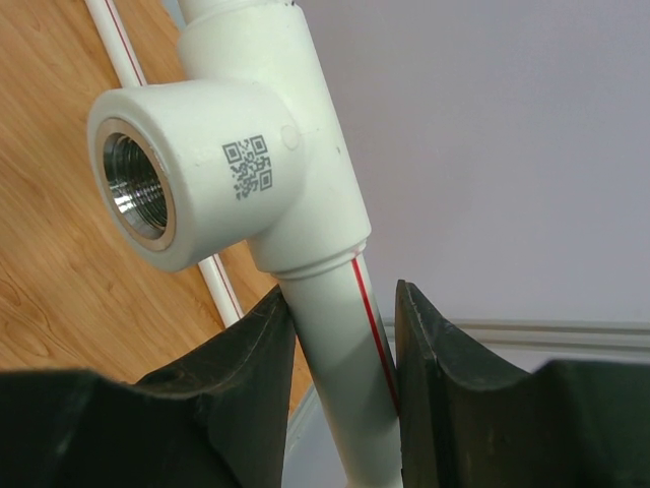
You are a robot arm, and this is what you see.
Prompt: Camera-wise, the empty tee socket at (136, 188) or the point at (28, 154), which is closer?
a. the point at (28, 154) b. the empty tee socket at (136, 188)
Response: b

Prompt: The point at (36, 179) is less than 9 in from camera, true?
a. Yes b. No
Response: b

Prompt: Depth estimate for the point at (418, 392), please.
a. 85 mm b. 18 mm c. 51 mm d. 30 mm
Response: a

